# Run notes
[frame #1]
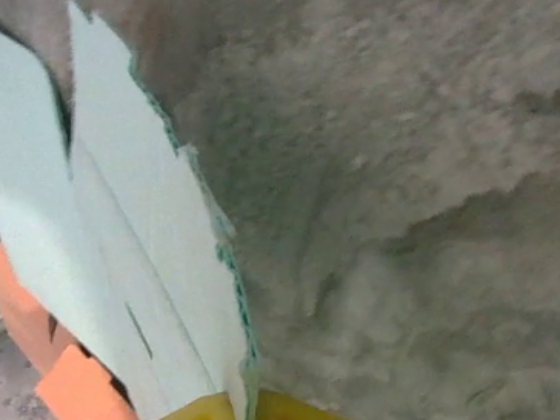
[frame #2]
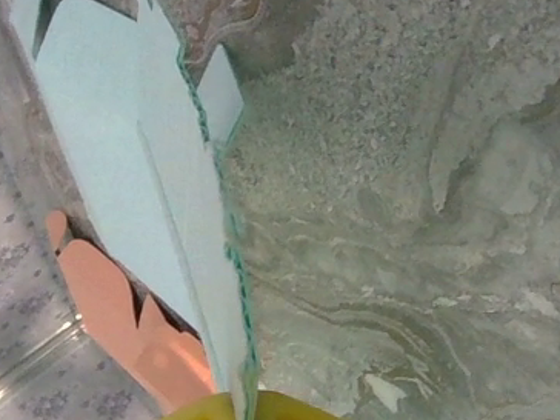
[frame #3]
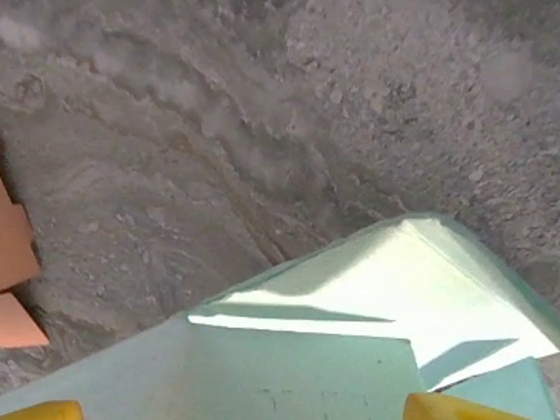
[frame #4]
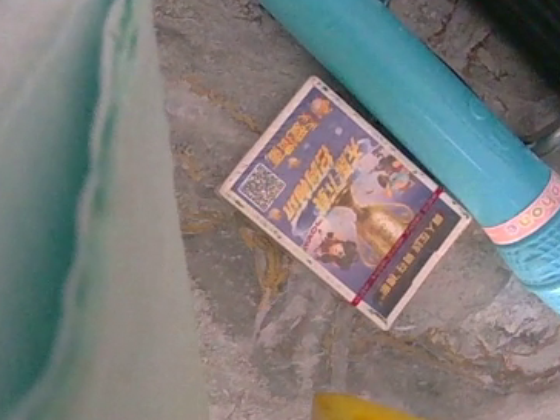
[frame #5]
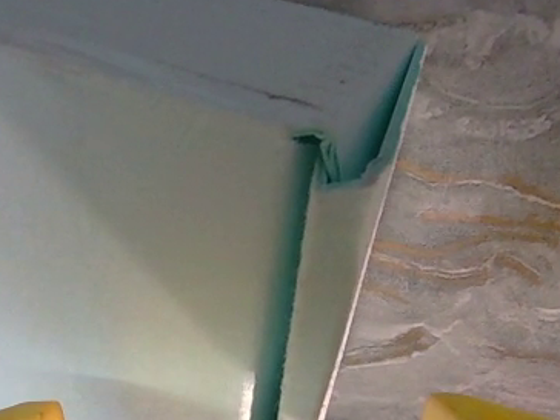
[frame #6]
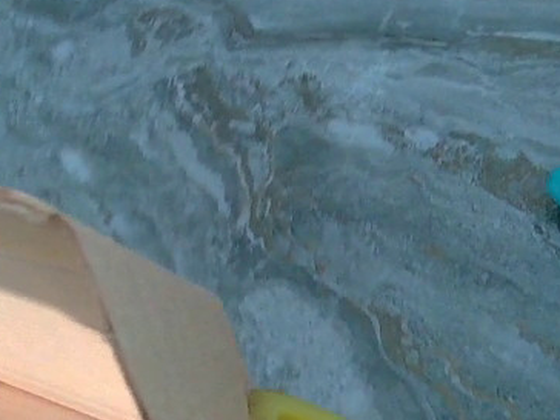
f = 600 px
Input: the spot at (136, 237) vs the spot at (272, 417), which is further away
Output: the spot at (136, 237)
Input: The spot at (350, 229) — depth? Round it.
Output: around 28 cm
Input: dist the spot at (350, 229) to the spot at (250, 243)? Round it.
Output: around 5 cm
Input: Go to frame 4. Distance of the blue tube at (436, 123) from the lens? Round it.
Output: around 23 cm
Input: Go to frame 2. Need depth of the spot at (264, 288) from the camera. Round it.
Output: around 27 cm
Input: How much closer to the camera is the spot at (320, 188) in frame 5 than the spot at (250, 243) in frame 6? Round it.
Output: 21 cm
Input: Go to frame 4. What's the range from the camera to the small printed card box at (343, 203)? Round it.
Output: around 24 cm
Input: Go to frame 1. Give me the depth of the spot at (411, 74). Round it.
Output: around 9 cm
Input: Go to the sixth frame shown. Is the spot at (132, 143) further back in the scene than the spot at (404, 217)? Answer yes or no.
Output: yes
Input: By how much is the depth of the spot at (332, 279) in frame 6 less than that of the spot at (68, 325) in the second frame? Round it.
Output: 58 cm
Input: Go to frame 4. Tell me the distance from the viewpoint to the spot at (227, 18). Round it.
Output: around 24 cm
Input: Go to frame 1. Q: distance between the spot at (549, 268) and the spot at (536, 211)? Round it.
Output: around 1 cm
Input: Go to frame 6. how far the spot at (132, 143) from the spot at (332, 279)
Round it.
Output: around 14 cm
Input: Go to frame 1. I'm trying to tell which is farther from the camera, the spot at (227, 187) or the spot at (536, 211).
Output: the spot at (227, 187)
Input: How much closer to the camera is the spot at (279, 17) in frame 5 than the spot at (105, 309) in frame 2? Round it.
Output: 41 cm
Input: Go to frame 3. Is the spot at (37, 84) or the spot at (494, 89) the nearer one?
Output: the spot at (494, 89)
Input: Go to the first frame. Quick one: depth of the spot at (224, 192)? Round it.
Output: around 15 cm
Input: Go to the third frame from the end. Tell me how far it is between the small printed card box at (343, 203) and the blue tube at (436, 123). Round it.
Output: around 5 cm
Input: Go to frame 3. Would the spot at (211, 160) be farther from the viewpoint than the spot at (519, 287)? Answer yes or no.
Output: yes
